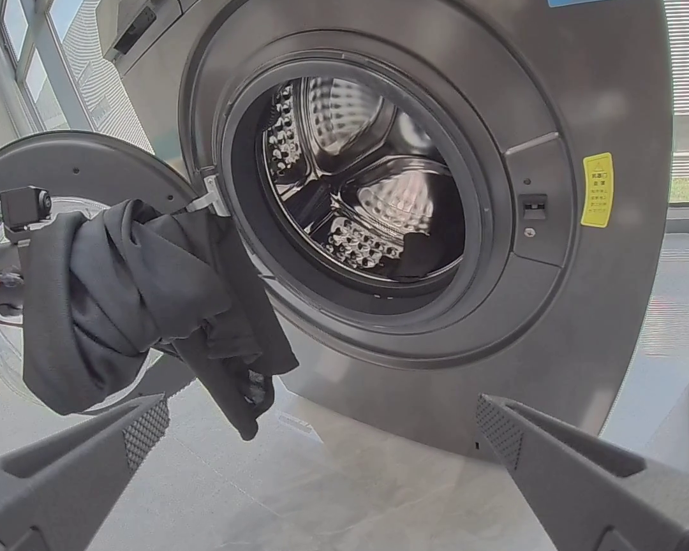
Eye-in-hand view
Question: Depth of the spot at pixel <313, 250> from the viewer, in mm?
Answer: Around 497 millimeters.

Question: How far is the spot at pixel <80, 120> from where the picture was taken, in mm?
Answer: That's 1803 millimeters.

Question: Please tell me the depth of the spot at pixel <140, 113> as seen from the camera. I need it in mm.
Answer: That's 387 millimeters.

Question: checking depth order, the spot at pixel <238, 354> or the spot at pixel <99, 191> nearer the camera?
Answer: The spot at pixel <238, 354>, by the look of it.

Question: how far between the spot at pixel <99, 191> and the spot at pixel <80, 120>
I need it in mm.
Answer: My estimate is 2405 millimeters.

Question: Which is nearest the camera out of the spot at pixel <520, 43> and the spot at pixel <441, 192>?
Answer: The spot at pixel <520, 43> is nearer the lens.

